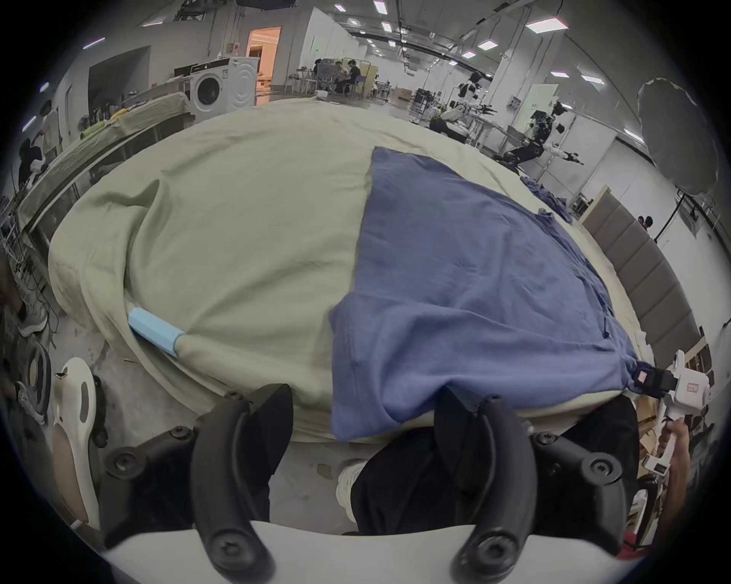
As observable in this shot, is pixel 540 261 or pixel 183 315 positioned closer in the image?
pixel 183 315

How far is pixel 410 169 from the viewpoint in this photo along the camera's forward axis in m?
0.306

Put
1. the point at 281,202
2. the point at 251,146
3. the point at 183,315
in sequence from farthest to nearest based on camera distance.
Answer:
the point at 251,146
the point at 281,202
the point at 183,315

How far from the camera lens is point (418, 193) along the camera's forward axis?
259 millimetres

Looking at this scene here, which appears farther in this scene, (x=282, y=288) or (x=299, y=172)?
(x=299, y=172)

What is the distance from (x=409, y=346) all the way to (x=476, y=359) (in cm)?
5.5

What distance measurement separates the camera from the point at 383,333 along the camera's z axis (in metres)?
0.122

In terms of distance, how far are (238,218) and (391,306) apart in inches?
5.66

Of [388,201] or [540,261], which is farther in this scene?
[540,261]

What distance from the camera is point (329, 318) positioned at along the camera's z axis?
0.424 ft

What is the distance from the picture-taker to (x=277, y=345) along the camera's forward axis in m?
0.113

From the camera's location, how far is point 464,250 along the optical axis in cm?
21.0

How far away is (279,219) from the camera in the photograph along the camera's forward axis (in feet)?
0.549

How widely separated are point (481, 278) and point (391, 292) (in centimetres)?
10.2

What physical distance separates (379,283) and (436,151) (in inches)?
20.77

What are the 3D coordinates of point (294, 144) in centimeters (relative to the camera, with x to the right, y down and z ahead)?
(-11.3, -23.8, 28.1)

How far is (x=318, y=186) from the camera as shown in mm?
212

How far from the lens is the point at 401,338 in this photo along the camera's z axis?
4.85 inches

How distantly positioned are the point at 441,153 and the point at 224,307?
60.4 cm

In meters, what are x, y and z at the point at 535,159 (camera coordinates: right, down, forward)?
(2.976, -2.337, 2.521)

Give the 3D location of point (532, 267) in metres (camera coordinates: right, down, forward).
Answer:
(0.233, -0.036, 0.243)

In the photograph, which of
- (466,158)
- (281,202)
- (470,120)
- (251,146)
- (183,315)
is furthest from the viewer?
(470,120)

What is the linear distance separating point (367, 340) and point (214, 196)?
20.0 centimetres
